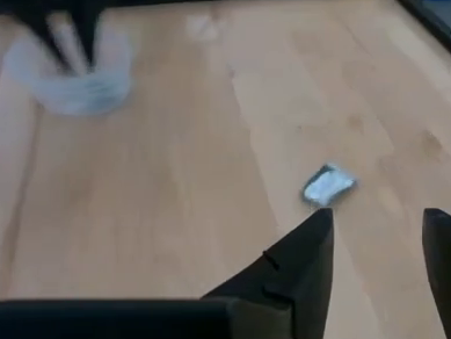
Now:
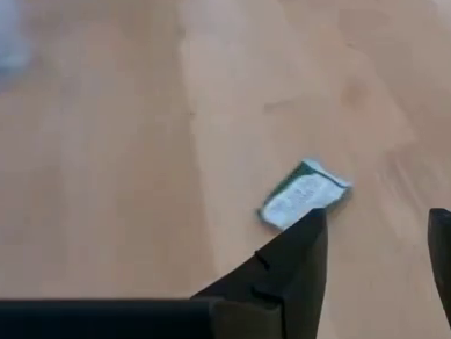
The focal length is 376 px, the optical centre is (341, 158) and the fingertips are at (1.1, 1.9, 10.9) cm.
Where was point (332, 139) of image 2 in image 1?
[343, 150]
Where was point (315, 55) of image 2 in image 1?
[326, 92]
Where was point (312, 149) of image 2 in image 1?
[330, 155]
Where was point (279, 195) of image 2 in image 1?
[313, 183]
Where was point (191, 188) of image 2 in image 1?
[256, 178]
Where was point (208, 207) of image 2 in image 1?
[268, 190]
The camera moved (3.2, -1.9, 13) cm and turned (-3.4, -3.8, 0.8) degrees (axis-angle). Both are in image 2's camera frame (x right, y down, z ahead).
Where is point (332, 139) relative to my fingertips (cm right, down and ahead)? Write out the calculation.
Match in image 1: (343, 150)
Lens distortion: small
With the camera's turn undone = (343, 150) rotated by (3.4, 3.8, -0.8) degrees = (368, 127)
Shift in x = 368 - 332 = 36 px
Pixels from centre = 368 - 341 = 27 px
Depth = (focal length * move right - pixels from centre * move ahead) / shift = (376 * 3.2 - 27 * 13) / 36 = (1203.2 - 351) / 36 = 852.2 / 36 = 23.7 cm
Right of the camera = (x - centre x) * depth / focal length = (332 - 341) * 23.7 / 376 = -0.6 cm
Down from the camera = (y - centre y) * depth / focal length = (139 - 158) * 23.7 / 376 = -1.2 cm
Offset = (right, down, depth) - fingertips = (-0.6, -1.2, 23.7) - (1.1, 1.9, 10.9) = (-1.7, -3.1, 12.8) cm
If I closed now, would that point be between the fingertips? no
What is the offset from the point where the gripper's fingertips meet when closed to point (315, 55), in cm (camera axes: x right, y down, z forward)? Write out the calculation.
Match in image 1: (326, 92)
Lens distortion: small
With the camera's turn undone = (326, 92) rotated by (3.4, 3.8, -0.8) degrees = (350, 69)
Shift in x = 350 - 315 = 35 px
Pixels from centre = 350 - 341 = 9 px
Depth = (focal length * move right - pixels from centre * move ahead) / shift = (376 * 3.2 - 9 * 13) / 35 = (1203.2 - 117) / 35 = 1086.2 / 35 = 31.0 cm
Right of the camera = (x - centre x) * depth / focal length = (315 - 341) * 31.0 / 376 = -2.1 cm
Down from the camera = (y - centre y) * depth / focal length = (55 - 158) * 31.0 / 376 = -8.5 cm
Offset = (right, down, depth) - fingertips = (-2.1, -8.5, 31.0) - (1.1, 1.9, 10.9) = (-3.2, -10.4, 20.1) cm
If I closed now, would that point be between the fingertips? no
